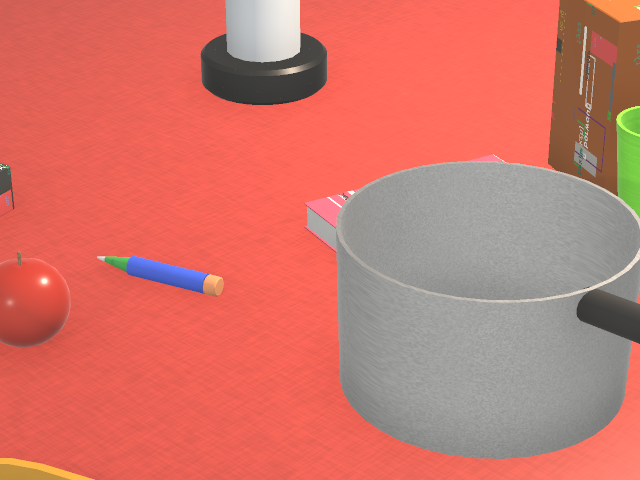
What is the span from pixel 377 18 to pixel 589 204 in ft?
2.209

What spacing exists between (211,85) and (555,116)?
13.66 inches

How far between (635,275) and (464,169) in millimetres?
173

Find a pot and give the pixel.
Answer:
(479, 347)

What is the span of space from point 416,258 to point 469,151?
293mm

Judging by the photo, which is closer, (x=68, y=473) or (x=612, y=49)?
(x=68, y=473)

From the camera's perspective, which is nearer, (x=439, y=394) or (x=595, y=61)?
(x=439, y=394)

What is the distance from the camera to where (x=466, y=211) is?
1132 millimetres

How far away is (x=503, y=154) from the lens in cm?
140.3

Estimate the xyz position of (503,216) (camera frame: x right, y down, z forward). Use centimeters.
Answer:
(13.1, -1.7, 113.1)

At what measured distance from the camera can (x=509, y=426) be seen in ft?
3.233

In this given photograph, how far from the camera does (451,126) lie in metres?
1.458

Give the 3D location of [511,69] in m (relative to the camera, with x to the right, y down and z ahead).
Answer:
(0.191, -0.170, 1.583)

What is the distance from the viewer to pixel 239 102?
1.505 meters

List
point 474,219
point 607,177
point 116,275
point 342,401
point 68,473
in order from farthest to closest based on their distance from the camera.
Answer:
point 607,177, point 116,275, point 474,219, point 342,401, point 68,473

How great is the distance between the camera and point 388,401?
1.008 meters

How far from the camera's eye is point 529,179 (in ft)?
3.650

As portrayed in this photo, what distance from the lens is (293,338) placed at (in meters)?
1.126
